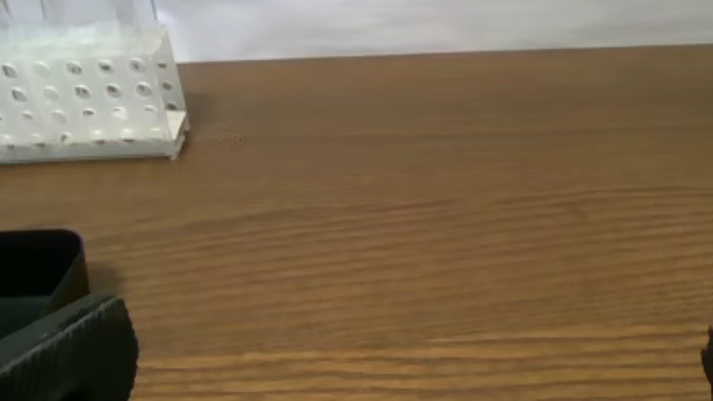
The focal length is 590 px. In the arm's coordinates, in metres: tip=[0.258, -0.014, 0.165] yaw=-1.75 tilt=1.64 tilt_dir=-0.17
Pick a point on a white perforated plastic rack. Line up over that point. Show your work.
White perforated plastic rack: at (24, 95)
Spot straight below the gripper: below the picture
Gap right in the picture ≈ -0.303 m
Gap up in the picture ≈ 0.289 m
Picture right, in the arm's axes = (cos(yaw), sin(yaw)) = (cos(-1.75), sin(-1.75)) = (-0.178, -0.984)
Picture up, in the arm's axes = (-sin(yaw), cos(yaw)) = (0.984, -0.178)
Move = gap right × picture right + gap up × picture up = -0.303 × (-0.178, -0.984) + 0.289 × (0.984, -0.178) = (0.338, 0.247) m
Goal = tip + move = (0.258, -0.014) + (0.338, 0.247) = (0.596, 0.233) m
Length of the move = √(0.338² + 0.247²) = 0.419 m
Already lined up (within 0.02 m)? 0.419 ≥ 0.02, so no
